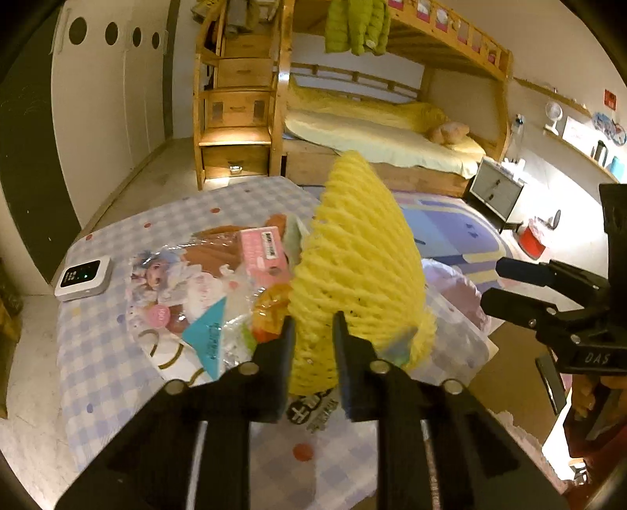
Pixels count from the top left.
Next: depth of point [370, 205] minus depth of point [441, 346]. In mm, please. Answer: -100 millimeters
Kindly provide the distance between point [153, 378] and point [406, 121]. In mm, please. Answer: 2748 millimeters
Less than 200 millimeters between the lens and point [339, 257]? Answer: Yes
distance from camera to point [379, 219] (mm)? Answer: 120 millimeters
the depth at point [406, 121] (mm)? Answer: 2072 millimeters
